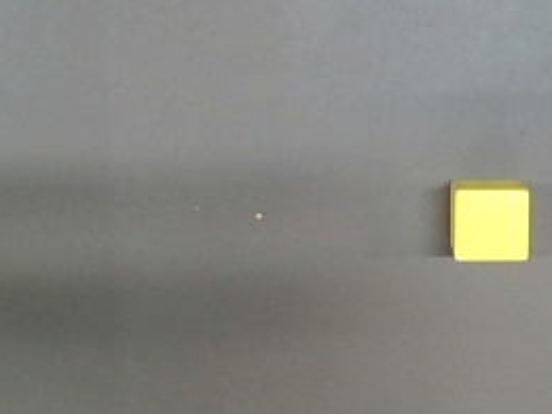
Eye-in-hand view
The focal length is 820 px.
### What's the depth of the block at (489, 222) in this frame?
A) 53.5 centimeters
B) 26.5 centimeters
A) 53.5 centimeters

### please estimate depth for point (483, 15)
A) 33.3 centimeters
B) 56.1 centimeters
B) 56.1 centimeters

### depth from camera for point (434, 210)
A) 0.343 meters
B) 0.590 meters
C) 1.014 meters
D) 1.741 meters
B) 0.590 meters

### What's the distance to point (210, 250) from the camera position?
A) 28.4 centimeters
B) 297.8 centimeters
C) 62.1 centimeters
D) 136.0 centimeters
C) 62.1 centimeters

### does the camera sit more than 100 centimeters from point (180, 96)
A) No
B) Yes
A) No

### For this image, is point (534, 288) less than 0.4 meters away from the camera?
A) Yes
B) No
B) No

